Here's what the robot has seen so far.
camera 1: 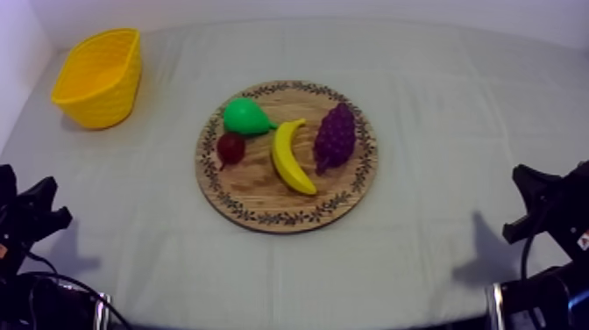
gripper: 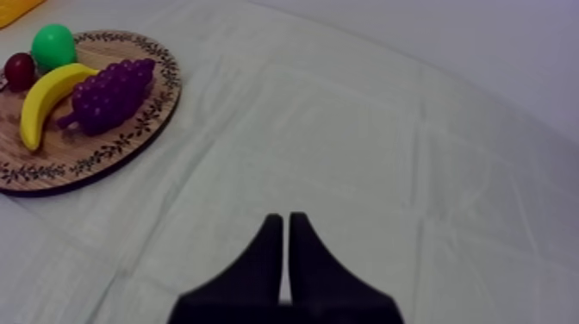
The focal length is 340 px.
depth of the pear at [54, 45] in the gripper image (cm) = 33.8
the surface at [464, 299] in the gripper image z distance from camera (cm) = 28.3
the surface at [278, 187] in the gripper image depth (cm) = 33.5
